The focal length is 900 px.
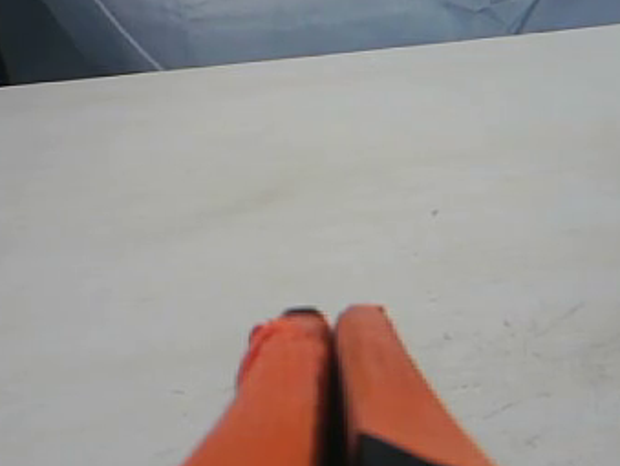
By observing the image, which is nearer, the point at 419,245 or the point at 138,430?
the point at 138,430

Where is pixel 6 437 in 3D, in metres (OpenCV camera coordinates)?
(-0.125, 0.083, 0.387)

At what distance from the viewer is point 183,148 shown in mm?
578

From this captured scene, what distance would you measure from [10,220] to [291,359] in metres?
0.46

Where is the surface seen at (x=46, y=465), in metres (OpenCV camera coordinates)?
(-0.104, 0.091, 0.373)

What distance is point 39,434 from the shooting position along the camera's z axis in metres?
0.39

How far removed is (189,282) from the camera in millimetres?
461

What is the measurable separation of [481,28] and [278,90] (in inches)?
8.16

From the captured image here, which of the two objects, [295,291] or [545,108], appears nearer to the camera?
[295,291]

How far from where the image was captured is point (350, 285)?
446 mm

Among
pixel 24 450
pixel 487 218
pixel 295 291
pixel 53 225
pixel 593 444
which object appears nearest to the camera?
pixel 593 444

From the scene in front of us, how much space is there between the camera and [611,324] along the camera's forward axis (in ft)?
1.33

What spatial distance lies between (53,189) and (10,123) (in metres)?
0.11

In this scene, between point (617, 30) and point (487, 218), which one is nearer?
point (487, 218)

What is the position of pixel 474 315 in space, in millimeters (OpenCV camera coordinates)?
(76, 37, 420)

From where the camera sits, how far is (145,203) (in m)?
0.53

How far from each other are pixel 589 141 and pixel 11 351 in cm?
34.3

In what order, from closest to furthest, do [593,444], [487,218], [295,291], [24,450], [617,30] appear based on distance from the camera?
[593,444] → [24,450] → [295,291] → [487,218] → [617,30]

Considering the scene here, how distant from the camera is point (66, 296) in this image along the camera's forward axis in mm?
461

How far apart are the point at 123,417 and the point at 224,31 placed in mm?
418

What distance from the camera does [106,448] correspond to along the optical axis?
1.236 feet

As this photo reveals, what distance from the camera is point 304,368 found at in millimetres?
99

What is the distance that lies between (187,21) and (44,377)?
0.40m
